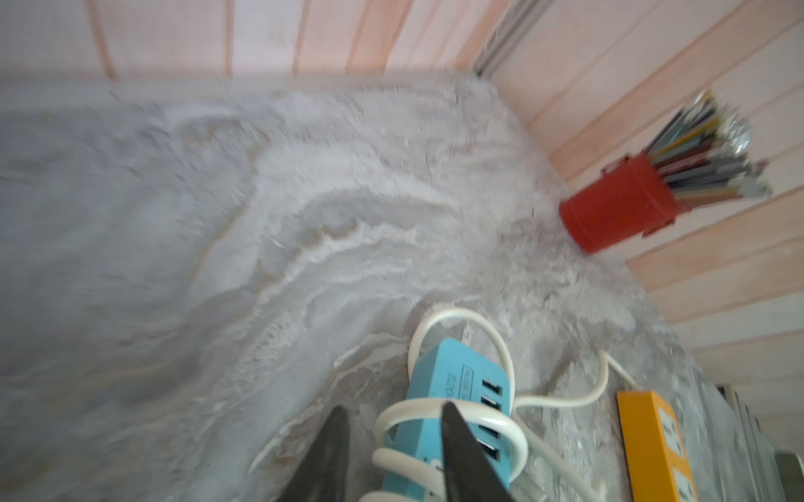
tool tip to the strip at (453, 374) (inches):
2
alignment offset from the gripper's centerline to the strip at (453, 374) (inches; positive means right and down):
(1, 1)
